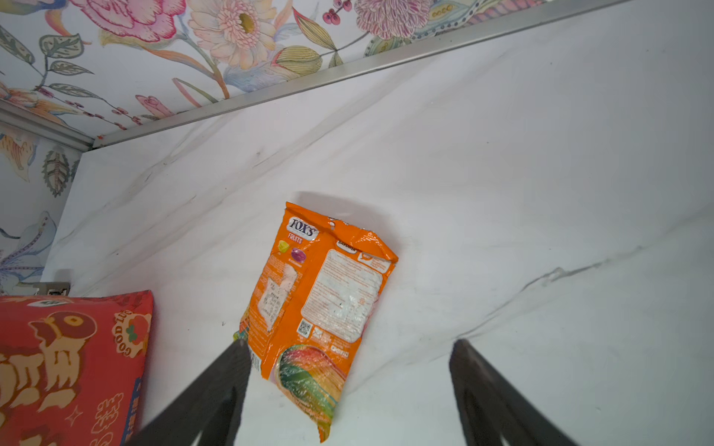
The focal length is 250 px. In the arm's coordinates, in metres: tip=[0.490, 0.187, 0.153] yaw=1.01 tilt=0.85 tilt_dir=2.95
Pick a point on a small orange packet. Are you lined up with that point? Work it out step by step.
Small orange packet: at (331, 264)
Where the gripper would land if lowered straight down: (409, 326)
Error right in the picture: about -0.065 m
Error up in the picture: about 0.049 m
Picture right, in the arm's axes = (cos(yaw), sin(yaw)) = (cos(1.01), sin(1.01)) = (0.532, 0.847)
Picture up, in the arm's axes = (-sin(yaw), cos(yaw)) = (-0.847, 0.532)
Move = error right * picture right + error up * picture up = -0.065 * (0.532, 0.847) + 0.049 * (-0.847, 0.532) = (-0.076, -0.029) m
Target = tip + move = (0.490, 0.187) + (-0.076, -0.029) = (0.414, 0.158) m
Length of the move = sqrt((-0.076)^2 + (-0.029)^2) = 0.081 m
Lined up (within 0.02 m)? 0.081 >= 0.02, so no
